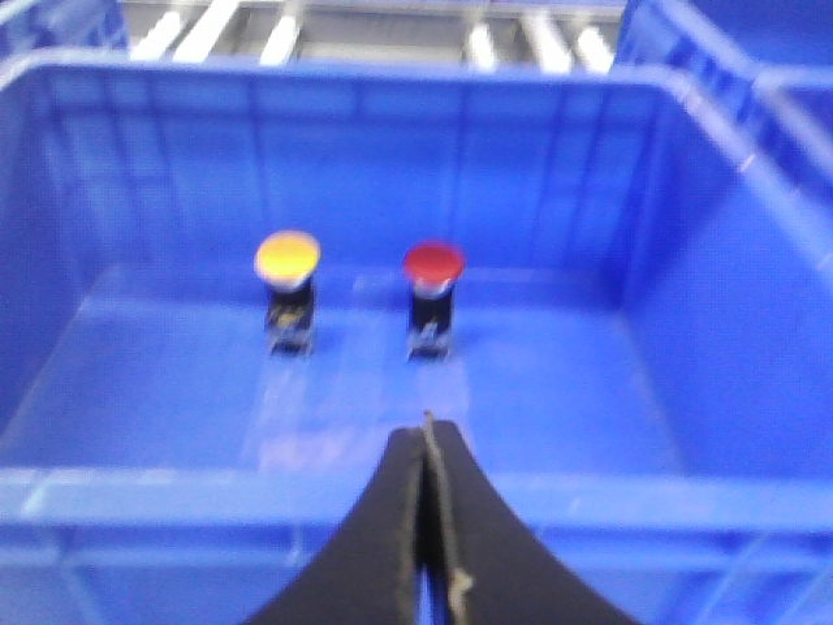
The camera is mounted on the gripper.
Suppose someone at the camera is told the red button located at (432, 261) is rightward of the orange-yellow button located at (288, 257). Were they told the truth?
Yes

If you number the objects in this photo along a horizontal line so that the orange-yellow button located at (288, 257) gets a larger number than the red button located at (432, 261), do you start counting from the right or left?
Right

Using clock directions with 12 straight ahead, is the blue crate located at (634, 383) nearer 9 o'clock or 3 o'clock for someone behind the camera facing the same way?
3 o'clock

